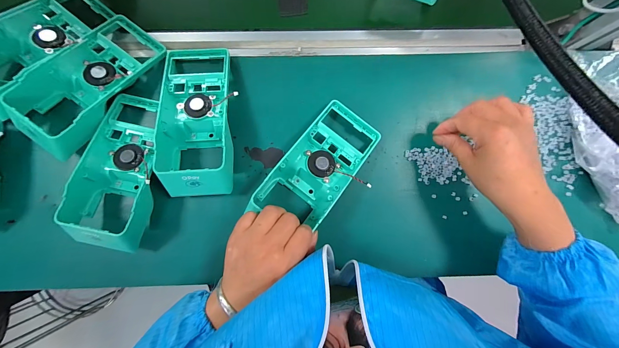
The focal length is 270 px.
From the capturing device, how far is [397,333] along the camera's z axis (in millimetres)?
214

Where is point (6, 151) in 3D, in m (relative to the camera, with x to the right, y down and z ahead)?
(-0.392, -0.029, 0.348)

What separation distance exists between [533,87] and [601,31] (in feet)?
0.269

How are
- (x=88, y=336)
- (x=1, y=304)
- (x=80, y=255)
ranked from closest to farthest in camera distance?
(x=80, y=255) < (x=1, y=304) < (x=88, y=336)

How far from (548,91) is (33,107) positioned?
0.669m

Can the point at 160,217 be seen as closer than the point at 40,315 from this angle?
Yes

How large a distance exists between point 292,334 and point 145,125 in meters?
0.316

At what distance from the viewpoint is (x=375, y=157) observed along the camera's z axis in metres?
0.358

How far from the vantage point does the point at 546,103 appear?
1.207 feet

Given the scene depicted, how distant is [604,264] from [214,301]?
380 millimetres

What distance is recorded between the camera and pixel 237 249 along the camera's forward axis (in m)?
0.272

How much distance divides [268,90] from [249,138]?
0.230 ft

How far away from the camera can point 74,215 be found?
31.9 cm

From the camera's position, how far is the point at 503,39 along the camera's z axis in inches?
14.86

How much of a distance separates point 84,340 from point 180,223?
111.6cm

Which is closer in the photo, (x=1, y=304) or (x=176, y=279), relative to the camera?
(x=176, y=279)

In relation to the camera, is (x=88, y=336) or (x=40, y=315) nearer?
(x=40, y=315)

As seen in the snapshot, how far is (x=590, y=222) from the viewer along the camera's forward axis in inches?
14.29

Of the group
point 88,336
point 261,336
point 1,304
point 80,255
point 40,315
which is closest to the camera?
point 261,336

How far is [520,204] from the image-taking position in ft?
0.860

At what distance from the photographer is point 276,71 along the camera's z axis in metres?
0.366

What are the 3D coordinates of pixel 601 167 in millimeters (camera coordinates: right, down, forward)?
(365, -8, 337)

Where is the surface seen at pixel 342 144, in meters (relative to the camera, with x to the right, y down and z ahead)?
(0.042, -0.037, 0.338)
